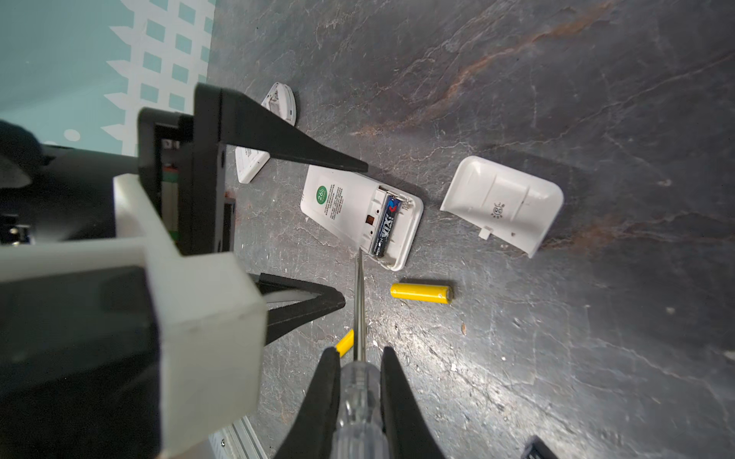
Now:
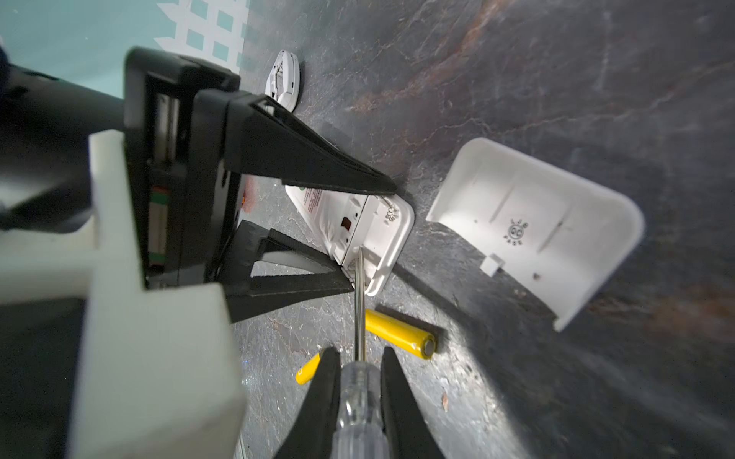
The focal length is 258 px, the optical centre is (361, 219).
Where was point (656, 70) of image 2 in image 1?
[559, 118]
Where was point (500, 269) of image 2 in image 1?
[490, 234]
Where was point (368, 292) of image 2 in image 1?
[393, 268]
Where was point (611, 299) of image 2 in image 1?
[553, 238]
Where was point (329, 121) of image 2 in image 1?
[333, 143]
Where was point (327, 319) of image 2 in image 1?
[353, 303]
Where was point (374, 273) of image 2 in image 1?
[397, 254]
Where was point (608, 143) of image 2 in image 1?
[541, 156]
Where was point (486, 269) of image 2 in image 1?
[483, 236]
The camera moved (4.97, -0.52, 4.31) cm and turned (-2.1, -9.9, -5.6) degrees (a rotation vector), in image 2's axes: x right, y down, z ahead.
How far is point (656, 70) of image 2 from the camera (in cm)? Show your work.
Match in image 1: (559, 118)
Lens distortion: small, but non-square pixels can throw off triangulation
Depth: about 6.7 cm
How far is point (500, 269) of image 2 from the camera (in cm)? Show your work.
Match in image 1: (490, 234)
Lens distortion: small
Without the rotation = (490, 234) rotated by (2.1, 9.9, 5.6) degrees = (549, 242)
Disparity in x = 549 - 500 = 49 px
Pixels from centre = 549 - 361 = 188 px
Depth = (focal length * move right - pixels from centre * move ahead) / disparity = (258 * 4.97 - 188 * 4.31) / 49 = (1282.26 - 810.28) / 49 = 471.98 / 49 = 9.6 cm
